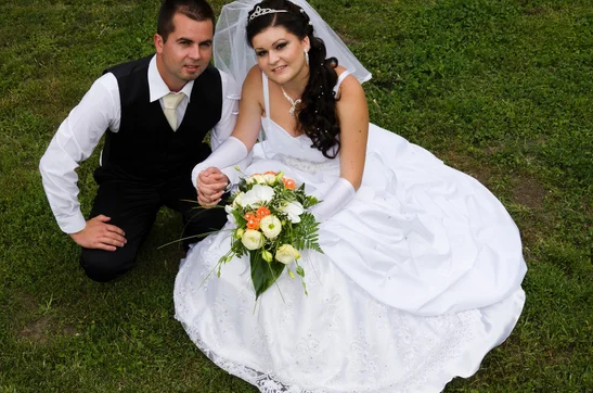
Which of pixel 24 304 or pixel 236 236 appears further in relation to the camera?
pixel 24 304

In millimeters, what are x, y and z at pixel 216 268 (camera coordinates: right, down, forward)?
(-510, 459, 4213)

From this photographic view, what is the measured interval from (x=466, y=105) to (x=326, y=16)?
7.82 feet

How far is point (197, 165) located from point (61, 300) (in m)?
1.46

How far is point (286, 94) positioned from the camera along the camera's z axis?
4.35m

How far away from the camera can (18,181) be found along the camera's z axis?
5763 millimetres

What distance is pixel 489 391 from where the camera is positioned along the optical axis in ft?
13.5

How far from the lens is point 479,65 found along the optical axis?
7077 mm

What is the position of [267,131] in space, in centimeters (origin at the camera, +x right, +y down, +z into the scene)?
(-20, -44, 453)

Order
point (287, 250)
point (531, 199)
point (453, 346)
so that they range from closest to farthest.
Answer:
point (287, 250) → point (453, 346) → point (531, 199)

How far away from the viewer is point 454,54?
7.20 meters

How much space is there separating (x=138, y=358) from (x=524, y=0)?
21.4ft

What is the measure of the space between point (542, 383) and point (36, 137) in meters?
4.89

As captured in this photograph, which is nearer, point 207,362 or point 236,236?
point 236,236

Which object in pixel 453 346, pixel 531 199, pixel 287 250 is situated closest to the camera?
pixel 287 250

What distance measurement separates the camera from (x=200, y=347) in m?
4.36

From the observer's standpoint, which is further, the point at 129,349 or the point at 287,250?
the point at 129,349

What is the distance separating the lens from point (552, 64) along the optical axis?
23.3 feet

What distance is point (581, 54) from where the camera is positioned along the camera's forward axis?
719cm

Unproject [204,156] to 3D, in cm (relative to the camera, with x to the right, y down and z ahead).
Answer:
(-69, -29, 492)

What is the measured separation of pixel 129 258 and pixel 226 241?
2.61 ft

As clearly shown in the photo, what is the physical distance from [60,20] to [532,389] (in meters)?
6.76

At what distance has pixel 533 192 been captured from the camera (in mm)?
5626
